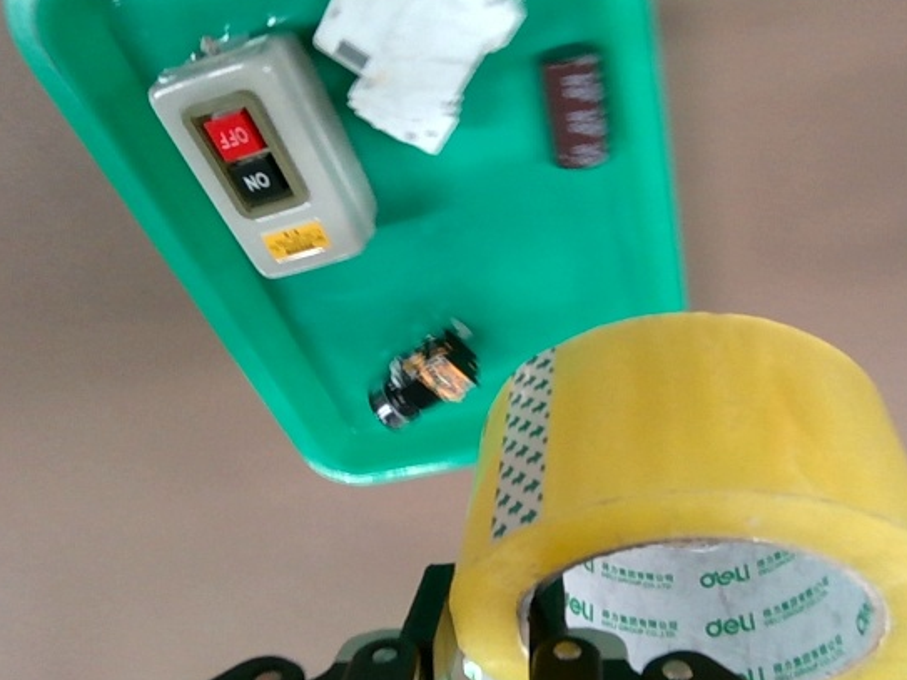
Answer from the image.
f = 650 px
I need the width of the dark cylinder. [cm] 2.7
Edge to edge, how wide is the small connector in cm? 3.5
How far from the camera would you say the tape is in cm? 11.1
Is it the green tray or the dark cylinder that's farther from the camera? green tray
Let me know the length of the dark cylinder. [cm] 5.5
